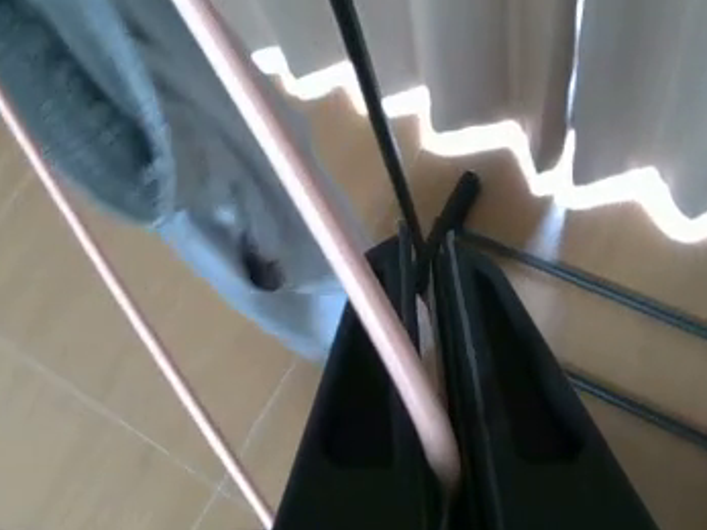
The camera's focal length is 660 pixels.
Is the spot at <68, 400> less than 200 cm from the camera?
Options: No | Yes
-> Yes
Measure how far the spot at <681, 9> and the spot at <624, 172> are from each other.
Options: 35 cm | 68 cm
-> 35 cm
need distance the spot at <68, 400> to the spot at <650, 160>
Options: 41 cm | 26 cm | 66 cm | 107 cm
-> 107 cm
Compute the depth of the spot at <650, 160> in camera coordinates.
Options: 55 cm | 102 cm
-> 102 cm
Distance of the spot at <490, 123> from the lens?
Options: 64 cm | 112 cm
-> 112 cm
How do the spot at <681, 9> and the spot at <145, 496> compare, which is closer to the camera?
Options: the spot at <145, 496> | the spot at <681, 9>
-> the spot at <681, 9>
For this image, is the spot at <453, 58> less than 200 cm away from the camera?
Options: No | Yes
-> Yes
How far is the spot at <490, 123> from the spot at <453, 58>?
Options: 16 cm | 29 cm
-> 16 cm
